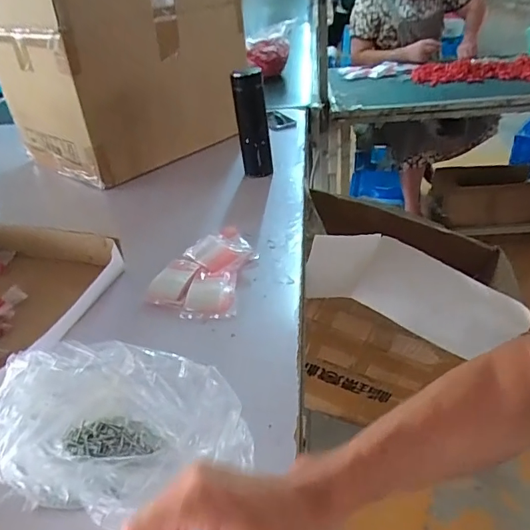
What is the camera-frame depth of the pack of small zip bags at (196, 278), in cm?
71.3
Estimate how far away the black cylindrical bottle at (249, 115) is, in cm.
96.9
